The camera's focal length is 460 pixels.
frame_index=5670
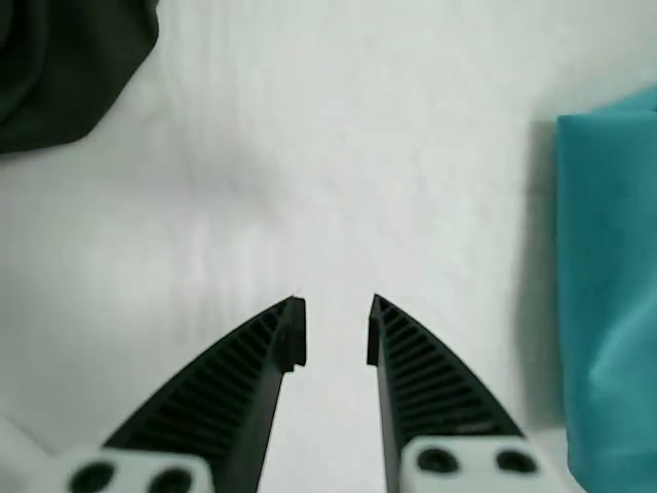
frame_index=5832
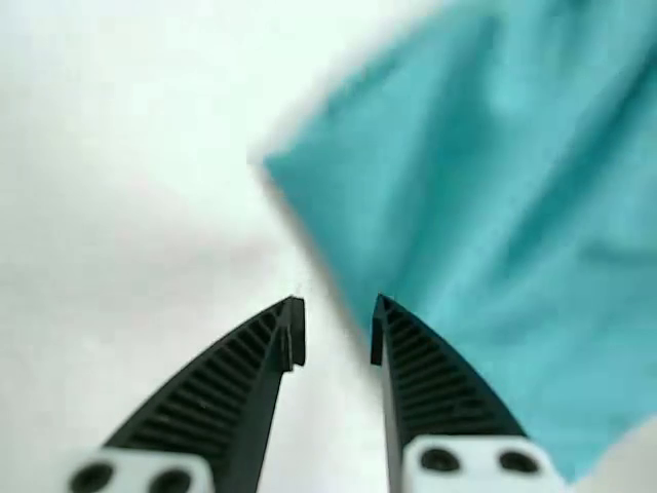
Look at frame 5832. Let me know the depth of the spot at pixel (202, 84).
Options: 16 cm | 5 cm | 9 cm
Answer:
16 cm
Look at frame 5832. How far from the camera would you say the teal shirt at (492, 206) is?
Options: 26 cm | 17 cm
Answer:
17 cm
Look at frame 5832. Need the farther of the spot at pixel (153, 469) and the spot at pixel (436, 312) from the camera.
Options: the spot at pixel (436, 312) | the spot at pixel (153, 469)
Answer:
the spot at pixel (436, 312)
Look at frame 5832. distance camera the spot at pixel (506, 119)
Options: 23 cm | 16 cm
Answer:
16 cm
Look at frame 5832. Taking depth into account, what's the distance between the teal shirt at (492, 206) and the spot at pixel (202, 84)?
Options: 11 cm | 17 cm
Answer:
11 cm
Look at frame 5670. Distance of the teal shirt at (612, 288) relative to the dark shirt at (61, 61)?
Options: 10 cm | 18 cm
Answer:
18 cm
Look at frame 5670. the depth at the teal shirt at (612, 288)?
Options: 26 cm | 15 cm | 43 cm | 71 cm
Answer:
15 cm
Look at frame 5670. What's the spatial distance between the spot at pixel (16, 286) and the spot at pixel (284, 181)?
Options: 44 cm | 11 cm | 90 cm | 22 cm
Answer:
11 cm
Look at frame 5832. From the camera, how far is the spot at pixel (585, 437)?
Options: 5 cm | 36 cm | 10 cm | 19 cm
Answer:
19 cm
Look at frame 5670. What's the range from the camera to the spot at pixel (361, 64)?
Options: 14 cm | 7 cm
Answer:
14 cm
